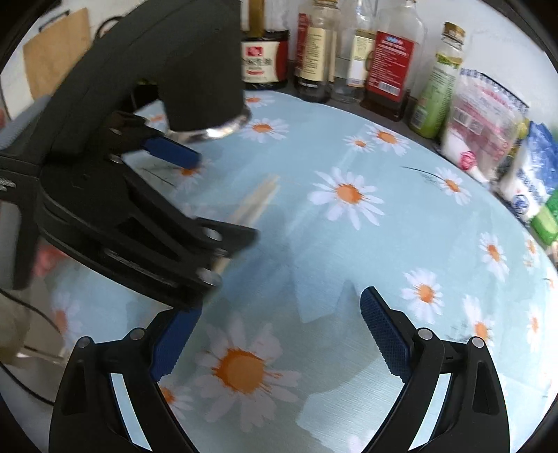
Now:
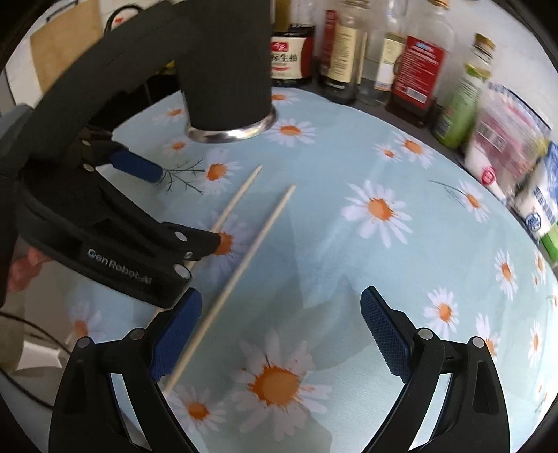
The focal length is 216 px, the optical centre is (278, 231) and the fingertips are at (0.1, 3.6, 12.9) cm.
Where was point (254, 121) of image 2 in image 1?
[228, 120]
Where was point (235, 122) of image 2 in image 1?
[210, 122]
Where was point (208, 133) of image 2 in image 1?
[185, 134]
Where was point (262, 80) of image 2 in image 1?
[236, 80]
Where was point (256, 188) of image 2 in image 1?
[228, 181]
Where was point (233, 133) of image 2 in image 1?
[209, 133]
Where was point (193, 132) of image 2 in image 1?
[172, 135]
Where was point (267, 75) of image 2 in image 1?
[238, 77]
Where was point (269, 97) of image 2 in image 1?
[242, 97]
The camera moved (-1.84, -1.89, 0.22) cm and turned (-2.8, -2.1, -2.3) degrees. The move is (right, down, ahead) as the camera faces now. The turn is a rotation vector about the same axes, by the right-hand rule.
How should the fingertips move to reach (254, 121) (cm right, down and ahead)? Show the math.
In image 1: (228, 120)
Lens distortion: too large to triangulate
Depth ≈ 21.2 cm
Right of the camera ≈ -2.7 cm
Down from the camera ≈ -12.1 cm
Offset = (right, down, depth) - fingertips = (-2.7, -12.1, 21.2) - (0.1, 3.6, 12.9) = (-2.8, -15.7, 8.3) cm
Between the fingers? no
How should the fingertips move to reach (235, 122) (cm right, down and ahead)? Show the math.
In image 1: (210, 122)
Lens distortion: too large to triangulate
Depth ≈ 20.3 cm
Right of the camera ≈ -4.5 cm
Down from the camera ≈ -11.5 cm
Offset = (right, down, depth) - fingertips = (-4.5, -11.5, 20.3) - (0.1, 3.6, 12.9) = (-4.6, -15.1, 7.4) cm
Between the fingers? no
